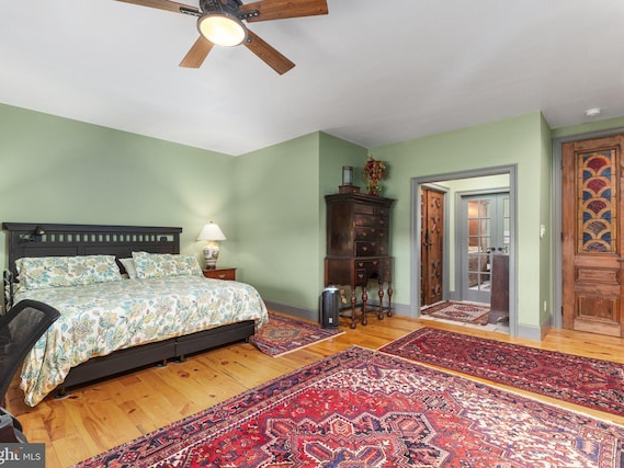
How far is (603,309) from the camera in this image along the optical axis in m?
3.92

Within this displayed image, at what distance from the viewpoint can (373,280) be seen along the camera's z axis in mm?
5182

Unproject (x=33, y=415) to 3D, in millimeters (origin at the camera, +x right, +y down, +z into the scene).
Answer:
(-1850, 1213, 2207)

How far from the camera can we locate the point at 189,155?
5365mm

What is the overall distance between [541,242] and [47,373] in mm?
4839

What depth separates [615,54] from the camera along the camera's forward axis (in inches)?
99.5

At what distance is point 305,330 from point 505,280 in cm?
292

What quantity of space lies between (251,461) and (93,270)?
10.3 feet

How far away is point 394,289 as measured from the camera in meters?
5.05

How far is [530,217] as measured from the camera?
374 cm

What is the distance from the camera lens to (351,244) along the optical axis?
14.3 ft

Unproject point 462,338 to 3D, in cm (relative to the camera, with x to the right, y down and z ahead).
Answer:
(176, 122, 373)

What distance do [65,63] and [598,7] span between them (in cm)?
406

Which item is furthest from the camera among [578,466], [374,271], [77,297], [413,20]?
[374,271]

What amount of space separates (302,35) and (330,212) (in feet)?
8.28

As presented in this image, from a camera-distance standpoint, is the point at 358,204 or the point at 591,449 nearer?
the point at 591,449

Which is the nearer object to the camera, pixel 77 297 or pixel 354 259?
pixel 77 297

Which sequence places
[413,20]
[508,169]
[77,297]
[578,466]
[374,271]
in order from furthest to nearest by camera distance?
[374,271] → [508,169] → [77,297] → [413,20] → [578,466]

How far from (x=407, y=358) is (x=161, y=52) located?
11.4 feet

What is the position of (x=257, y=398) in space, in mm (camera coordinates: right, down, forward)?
(-396, 1201, 2374)

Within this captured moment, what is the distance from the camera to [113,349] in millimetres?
2594

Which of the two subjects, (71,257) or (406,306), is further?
(406,306)

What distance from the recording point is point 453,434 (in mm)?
1922
